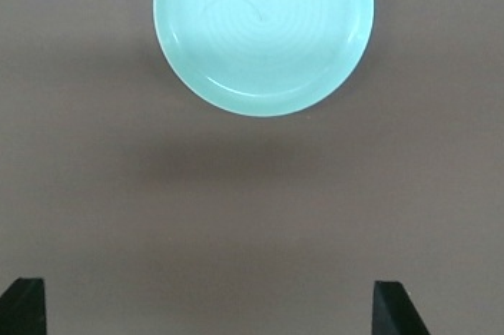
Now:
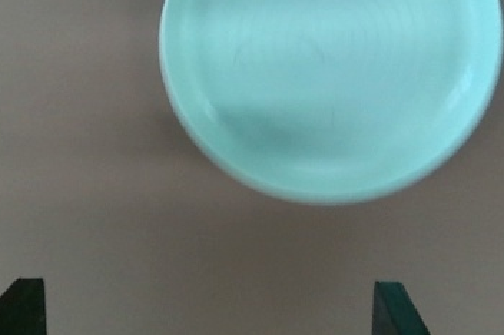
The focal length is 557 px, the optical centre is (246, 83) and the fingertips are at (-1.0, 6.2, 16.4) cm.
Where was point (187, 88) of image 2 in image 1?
[166, 30]
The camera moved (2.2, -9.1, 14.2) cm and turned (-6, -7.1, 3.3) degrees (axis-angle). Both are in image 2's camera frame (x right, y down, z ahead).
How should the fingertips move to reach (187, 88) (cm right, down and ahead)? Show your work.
In image 1: (166, 30)
Lens distortion: small
Corrected for the turn = (166, 30) rotated by (6, 7.1, -3.3) degrees = (230, -26)
Shift in y = -26 − 88 = -114 px
Pixels from centre = -26 − 83 = -109 px
Depth = (focal length × move down − pixels from centre × move ahead) / shift = (557 × (-9.1) − (-109) × 14.2) / (-114) = (-5068.7 − (-1547.8)) / (-114) = -3520.9 / (-114) = 30.9 cm
Right of the camera = (x − centre x) × depth / focal length = (187 − 246) × 30.9 / 557 = -3.3 cm
Down from the camera = (y − centre y) × depth / focal length = (88 − 83) × 30.9 / 557 = 0.3 cm
From the fingertips = (right, down, depth) − fingertips = (-3.3, 0.3, 30.9) − (-1.0, 6.2, 16.4) = (-2.3, -5.9, 14.5) cm
Would the fingertips close on that exact spot? no
